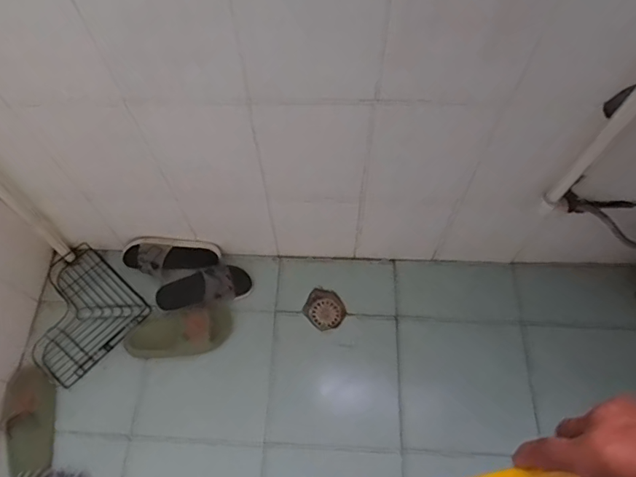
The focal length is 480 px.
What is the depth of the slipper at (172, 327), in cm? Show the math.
Edge pixels: (122, 342), (233, 324)
Physical size across the view ≈ 25.4 cm
Apparent size = √((233 - 122)² + (342 - 324)²) = 112 px
Distance from the camera = focal length × physical size / apparent size = 480 × 25.4 / 112 = 108.9 cm
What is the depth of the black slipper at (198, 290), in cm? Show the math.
Edge pixels: (155, 296), (251, 277)
Physical size across the view ≈ 22.8 cm
Apparent size = √((251 - 155)² + (296 - 277)²) = 98 px
Distance from the camera = focal length × physical size / apparent size = 480 × 22.8 / 98 = 111.7 cm
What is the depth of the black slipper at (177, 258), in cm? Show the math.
Edge pixels: (121, 255), (221, 255)
Physical size across the view ≈ 23.9 cm
Apparent size = 221 - 121 = 100 px
Distance from the camera = focal length × physical size / apparent size = 480 × 23.9 / 100 = 114.7 cm
